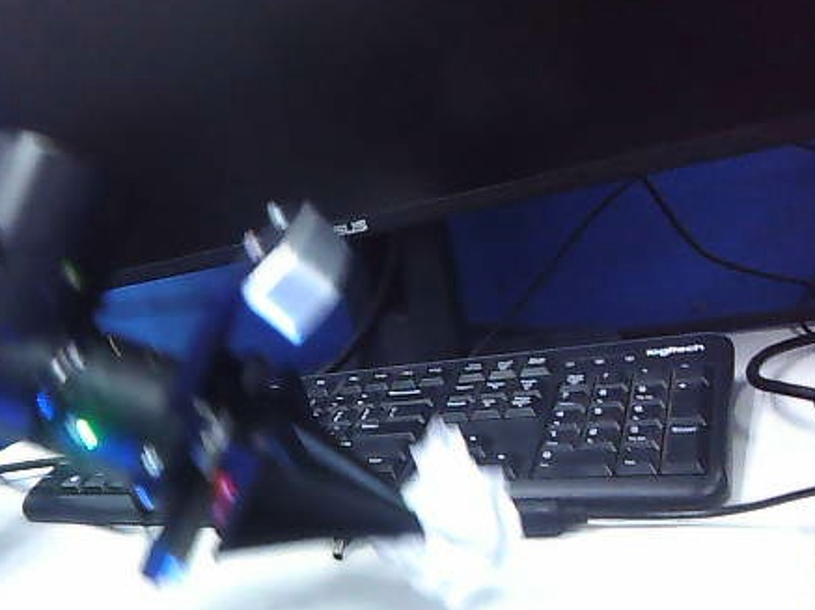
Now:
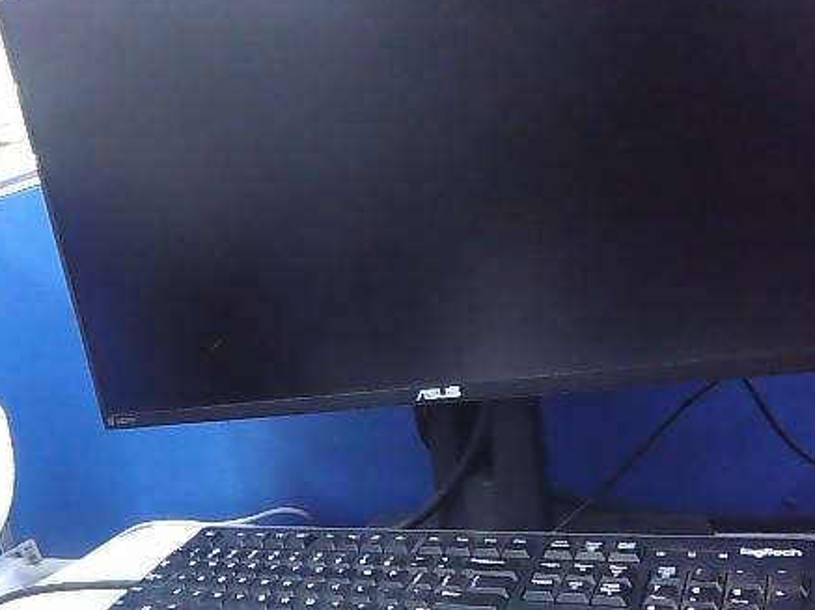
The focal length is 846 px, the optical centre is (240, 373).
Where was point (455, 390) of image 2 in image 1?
[362, 224]
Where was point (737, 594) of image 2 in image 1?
[642, 391]
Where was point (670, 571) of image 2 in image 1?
[578, 379]
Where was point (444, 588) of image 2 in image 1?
[364, 422]
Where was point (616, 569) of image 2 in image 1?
[526, 383]
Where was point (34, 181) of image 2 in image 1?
out of view
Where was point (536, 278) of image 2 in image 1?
[432, 94]
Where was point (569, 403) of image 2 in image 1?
[480, 231]
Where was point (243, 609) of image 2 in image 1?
hidden
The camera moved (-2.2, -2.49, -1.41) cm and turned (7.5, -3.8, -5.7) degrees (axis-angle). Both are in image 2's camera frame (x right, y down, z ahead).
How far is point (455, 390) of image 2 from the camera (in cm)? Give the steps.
In image 1: (362, 224)
Lens distortion: small
With the camera's turn undone = (362, 224) rotated by (-7.5, 3.8, 5.7) degrees = (427, 351)
Shift in y = 351 − 390 = -39 px
Pixels from centre = 351 − 373 = -22 px
Depth = (focal length × move down − pixels from centre × move ahead) ÷ shift = (846 × (-2.49) − (-22) × (-1.41)) ÷ (-39) = (-2106.54 − 31.02) ÷ (-39) = -2137.56 ÷ (-39) = 54.8 cm
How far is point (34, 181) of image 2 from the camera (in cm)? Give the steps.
In image 1: out of view, so can't triangulate
Depth by eye ≈ 90.3 cm
